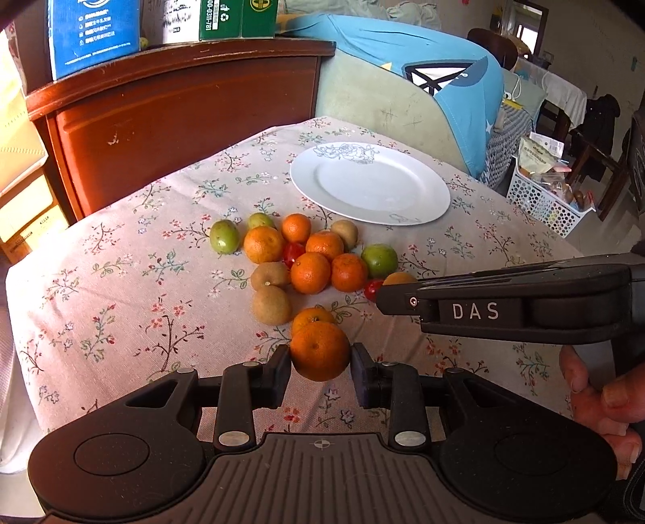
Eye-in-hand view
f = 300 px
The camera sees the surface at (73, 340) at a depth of 17 centimeters.
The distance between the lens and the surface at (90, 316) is 19 centimeters.
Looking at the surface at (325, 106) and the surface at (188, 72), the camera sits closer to the surface at (188, 72).
